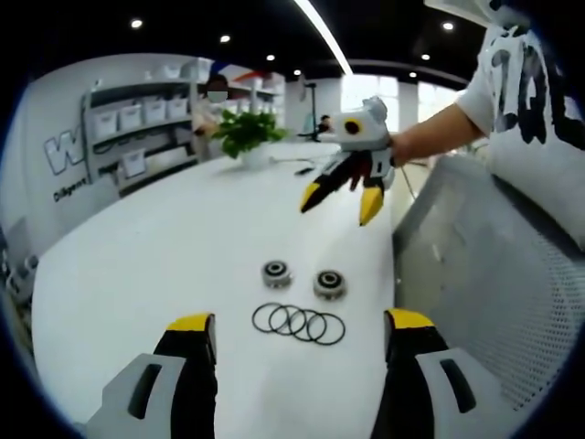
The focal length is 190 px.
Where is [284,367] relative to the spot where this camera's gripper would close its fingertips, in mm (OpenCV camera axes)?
(-16, 83, 40)

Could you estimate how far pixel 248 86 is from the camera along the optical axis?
291.1 cm

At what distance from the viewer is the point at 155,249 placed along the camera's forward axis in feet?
1.10

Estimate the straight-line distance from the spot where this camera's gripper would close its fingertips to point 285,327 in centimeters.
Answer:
10.3

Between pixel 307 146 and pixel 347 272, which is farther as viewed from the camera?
pixel 307 146

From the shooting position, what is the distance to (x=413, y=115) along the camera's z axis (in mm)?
3511

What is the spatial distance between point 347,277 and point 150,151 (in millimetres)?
2874

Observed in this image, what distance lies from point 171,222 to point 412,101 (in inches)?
205.00

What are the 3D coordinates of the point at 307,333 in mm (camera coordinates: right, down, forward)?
(12, 120, 191)

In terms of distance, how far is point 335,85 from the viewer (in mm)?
4014

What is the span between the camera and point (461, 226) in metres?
0.19

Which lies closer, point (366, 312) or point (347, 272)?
point (366, 312)

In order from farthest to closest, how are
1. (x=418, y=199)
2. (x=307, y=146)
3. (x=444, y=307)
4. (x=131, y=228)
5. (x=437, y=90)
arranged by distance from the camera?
1. (x=437, y=90)
2. (x=307, y=146)
3. (x=131, y=228)
4. (x=418, y=199)
5. (x=444, y=307)

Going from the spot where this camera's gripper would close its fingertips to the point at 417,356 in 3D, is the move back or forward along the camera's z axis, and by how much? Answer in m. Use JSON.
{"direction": "back", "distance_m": 0.060}

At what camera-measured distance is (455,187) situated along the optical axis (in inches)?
8.80

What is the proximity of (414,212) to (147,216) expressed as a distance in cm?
72.5

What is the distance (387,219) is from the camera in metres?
0.41

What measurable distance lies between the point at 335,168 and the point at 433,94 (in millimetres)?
5218

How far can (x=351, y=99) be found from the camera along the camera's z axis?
158.09 inches

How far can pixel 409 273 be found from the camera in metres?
0.27

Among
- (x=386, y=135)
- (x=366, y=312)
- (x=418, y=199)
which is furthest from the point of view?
(x=418, y=199)

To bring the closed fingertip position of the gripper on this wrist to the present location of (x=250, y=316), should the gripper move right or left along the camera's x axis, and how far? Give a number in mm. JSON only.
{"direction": "left", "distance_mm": 59}

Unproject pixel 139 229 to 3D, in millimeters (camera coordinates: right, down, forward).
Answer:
(-444, 13, 416)

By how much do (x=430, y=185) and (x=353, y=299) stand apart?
24.9cm

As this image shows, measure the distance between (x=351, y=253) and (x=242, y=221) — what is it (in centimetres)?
24.8

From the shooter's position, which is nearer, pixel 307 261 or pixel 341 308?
pixel 341 308

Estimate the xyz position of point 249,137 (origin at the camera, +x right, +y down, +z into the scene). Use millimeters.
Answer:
(-216, -393, 799)
